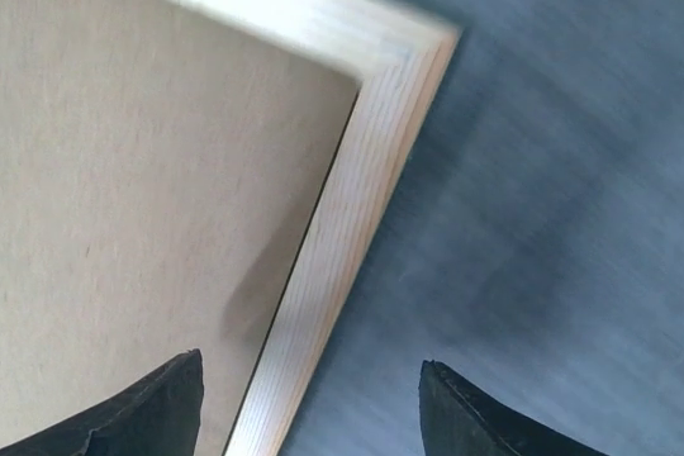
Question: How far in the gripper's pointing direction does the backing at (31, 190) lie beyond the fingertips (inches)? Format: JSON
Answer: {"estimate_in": 2.2}

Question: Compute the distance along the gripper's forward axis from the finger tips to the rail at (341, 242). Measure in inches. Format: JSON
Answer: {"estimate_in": 1.2}

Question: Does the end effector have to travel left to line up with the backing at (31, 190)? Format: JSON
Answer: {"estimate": true}

